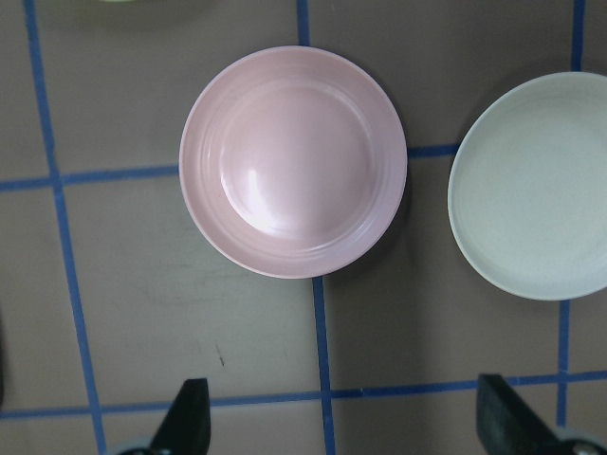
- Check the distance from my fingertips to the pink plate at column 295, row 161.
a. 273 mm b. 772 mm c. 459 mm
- a
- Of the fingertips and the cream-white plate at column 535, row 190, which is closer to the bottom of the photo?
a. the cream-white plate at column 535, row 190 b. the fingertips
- b
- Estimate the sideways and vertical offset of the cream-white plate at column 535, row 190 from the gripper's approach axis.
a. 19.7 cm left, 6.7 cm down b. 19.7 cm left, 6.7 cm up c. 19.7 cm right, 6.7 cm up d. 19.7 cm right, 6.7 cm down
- c
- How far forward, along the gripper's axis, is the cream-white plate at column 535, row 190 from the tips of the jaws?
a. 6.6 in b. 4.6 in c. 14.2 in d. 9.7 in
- d
